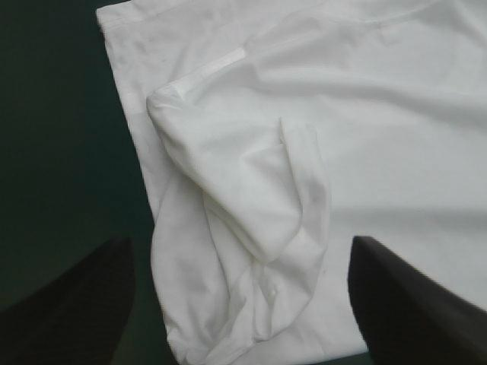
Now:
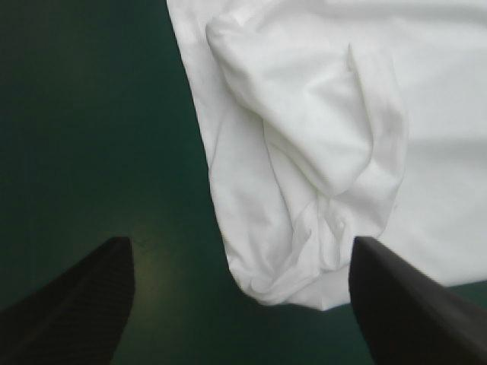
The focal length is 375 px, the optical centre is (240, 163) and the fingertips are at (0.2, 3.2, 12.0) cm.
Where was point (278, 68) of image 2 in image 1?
[215, 140]
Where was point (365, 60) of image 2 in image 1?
[293, 134]
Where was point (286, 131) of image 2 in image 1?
[221, 200]
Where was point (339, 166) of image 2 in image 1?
[272, 234]
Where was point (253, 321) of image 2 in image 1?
out of view
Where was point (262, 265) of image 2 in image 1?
[200, 334]
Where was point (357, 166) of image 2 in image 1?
[288, 233]
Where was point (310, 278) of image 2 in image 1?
[244, 348]
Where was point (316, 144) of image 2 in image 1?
[250, 212]
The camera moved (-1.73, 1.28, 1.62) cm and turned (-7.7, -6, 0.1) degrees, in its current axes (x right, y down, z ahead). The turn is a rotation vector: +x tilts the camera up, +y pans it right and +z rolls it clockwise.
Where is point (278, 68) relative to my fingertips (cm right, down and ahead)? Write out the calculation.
Same point in image 1: (215, 140)
Lens distortion: small
With the camera's turn undone = (215, 140) rotated by (7.7, 6, -0.1) degrees = (254, 89)
Parallax in x = 254 - 278 = -24 px
Pixels from centre = 254 - 240 = 14 px
Depth = (focal length * move right - pixels from centre * move ahead) / parallax = (375 * (-1.73) - 14 * 1.62) / (-24) = (-648.75 - 22.68) / (-24) = -671.43 / (-24) = 28.0 cm
Right of the camera = (x - centre x) * depth / focal length = (278 - 240) * 28.0 / 375 = 2.8 cm
Down from the camera = (y - centre y) * depth / focal length = (68 - 163) * 28.0 / 375 = -7.1 cm
Offset = (right, down, depth) - fingertips = (2.8, -7.1, 28.0) - (0.2, 3.2, 12.0) = (2.6, -10.3, 16.0) cm
Is that point where the fingertips would close? no
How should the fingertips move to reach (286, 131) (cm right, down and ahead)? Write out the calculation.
Same point in image 1: (221, 200)
Lens distortion: small
With the camera's turn undone = (221, 200) rotated by (7.7, 6, -0.1) degrees = (260, 149)
Parallax in x = 260 - 286 = -26 px
Pixels from centre = 260 - 240 = 20 px
Depth = (focal length * move right - pixels from centre * move ahead) / parallax = (375 * (-1.73) - 20 * 1.62) / (-26) = (-648.75 - 32.4) / (-26) = -681.15 / (-26) = 26.2 cm
Right of the camera = (x - centre x) * depth / focal length = (286 - 240) * 26.2 / 375 = 3.2 cm
Down from the camera = (y - centre y) * depth / focal length = (131 - 163) * 26.2 / 375 = -2.2 cm
Offset = (right, down, depth) - fingertips = (3.2, -2.2, 26.2) - (0.2, 3.2, 12.0) = (3.0, -5.4, 14.2) cm
Is that point where the fingertips would close? no
